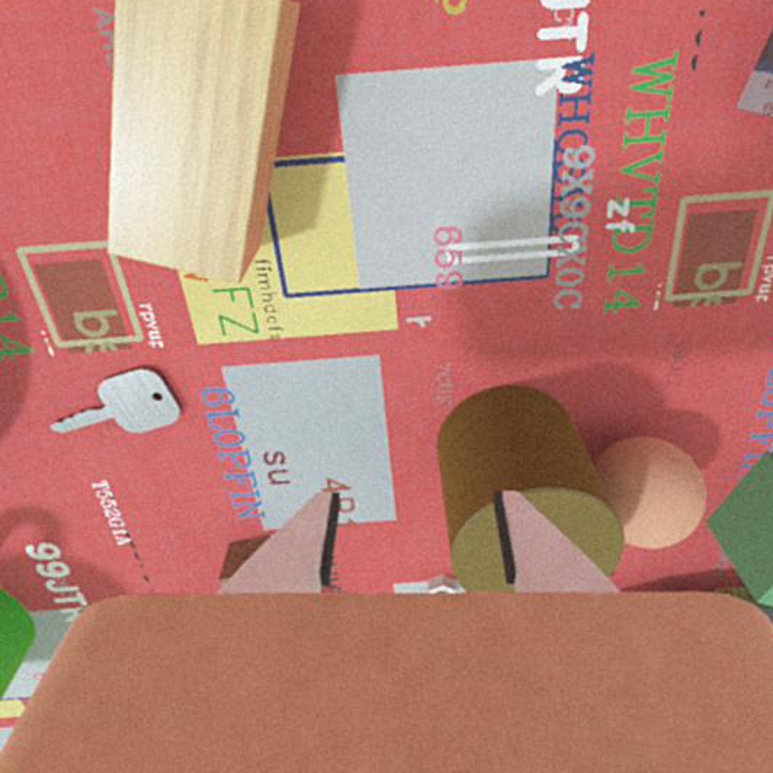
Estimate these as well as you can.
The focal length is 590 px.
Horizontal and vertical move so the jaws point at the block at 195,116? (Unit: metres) left by 0.055 m and up by 0.080 m
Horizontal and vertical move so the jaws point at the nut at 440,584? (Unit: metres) right by 0.013 m and down by 0.130 m
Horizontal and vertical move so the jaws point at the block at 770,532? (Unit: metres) right by 0.144 m and down by 0.078 m
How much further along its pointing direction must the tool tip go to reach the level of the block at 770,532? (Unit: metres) 0.061 m
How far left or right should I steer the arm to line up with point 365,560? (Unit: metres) left by 0.023 m
